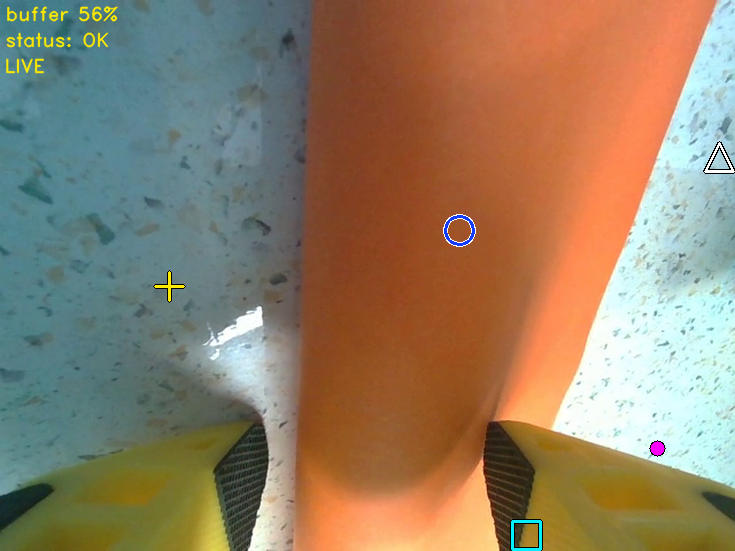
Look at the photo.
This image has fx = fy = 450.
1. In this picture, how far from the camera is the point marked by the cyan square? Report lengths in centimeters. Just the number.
6.8
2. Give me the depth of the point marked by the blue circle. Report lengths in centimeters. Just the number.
7.9
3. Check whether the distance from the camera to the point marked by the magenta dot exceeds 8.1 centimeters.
Yes
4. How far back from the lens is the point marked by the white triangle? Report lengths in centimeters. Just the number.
10.9
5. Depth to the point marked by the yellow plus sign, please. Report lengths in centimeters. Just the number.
7.1
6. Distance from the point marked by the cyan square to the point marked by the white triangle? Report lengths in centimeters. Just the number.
10.1
